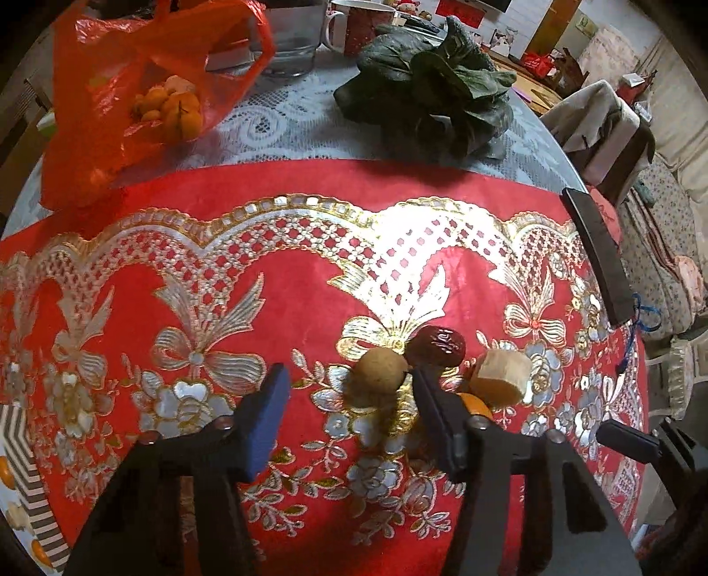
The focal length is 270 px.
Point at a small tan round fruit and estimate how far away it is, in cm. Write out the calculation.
Position in the image: (382, 368)
Opposite edges: (359, 359), (403, 379)
Span in pixels = sqrt((403 - 359)^2 + (379 - 359)^2) = 48 px
Physical span: about 2.2 cm
Depth = focal length * physical span / span in pixels = 270 * 2.2 / 48 = 12.4 cm
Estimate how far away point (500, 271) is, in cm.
17.0
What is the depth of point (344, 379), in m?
0.133
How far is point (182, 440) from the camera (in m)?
0.063
